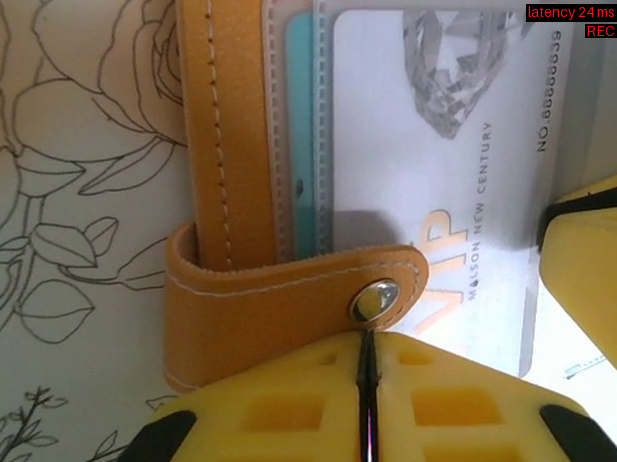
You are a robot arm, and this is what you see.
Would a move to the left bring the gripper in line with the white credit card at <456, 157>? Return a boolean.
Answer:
False
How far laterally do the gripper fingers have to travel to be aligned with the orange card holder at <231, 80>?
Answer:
Left: 2.0 cm
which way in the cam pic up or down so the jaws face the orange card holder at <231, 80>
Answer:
Up
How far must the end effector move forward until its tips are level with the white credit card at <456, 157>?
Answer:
1.8 cm
